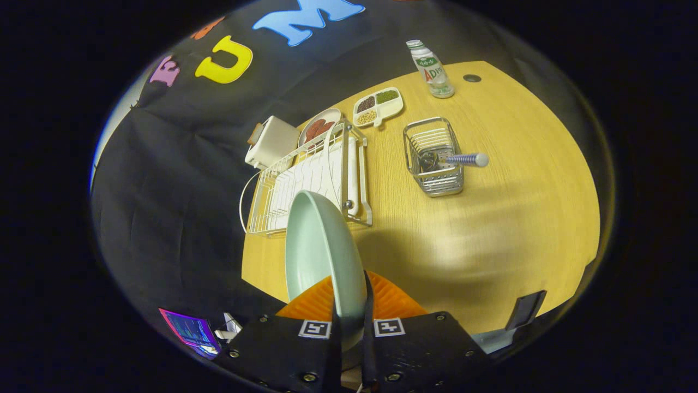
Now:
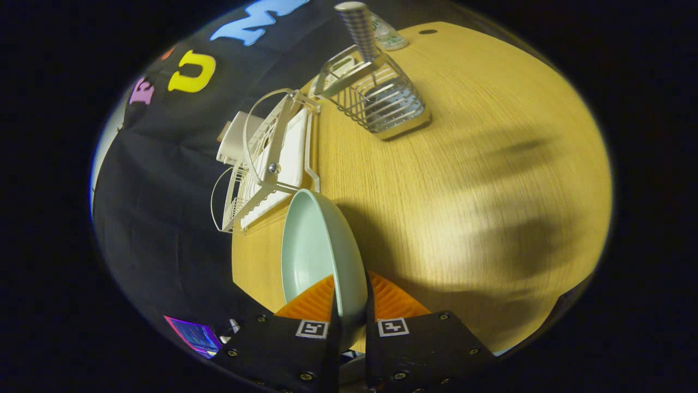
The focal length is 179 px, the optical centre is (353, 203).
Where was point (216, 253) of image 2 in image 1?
[221, 246]
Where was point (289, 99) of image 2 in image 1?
[346, 130]
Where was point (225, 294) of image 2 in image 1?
[224, 287]
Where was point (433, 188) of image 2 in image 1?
[456, 235]
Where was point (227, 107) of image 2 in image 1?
[254, 105]
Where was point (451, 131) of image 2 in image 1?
[473, 200]
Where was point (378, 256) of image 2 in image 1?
[418, 270]
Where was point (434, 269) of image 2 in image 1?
[450, 279]
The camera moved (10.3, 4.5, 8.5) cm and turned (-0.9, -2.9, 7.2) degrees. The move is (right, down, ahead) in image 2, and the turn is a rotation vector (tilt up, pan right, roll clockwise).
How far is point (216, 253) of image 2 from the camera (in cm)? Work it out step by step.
Match in image 1: (221, 246)
Lens distortion: too large to triangulate
Depth by eye ≈ 80.7 cm
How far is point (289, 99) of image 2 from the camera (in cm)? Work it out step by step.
Match in image 1: (346, 130)
Lens distortion: too large to triangulate
Depth by eye ≈ 27.0 cm
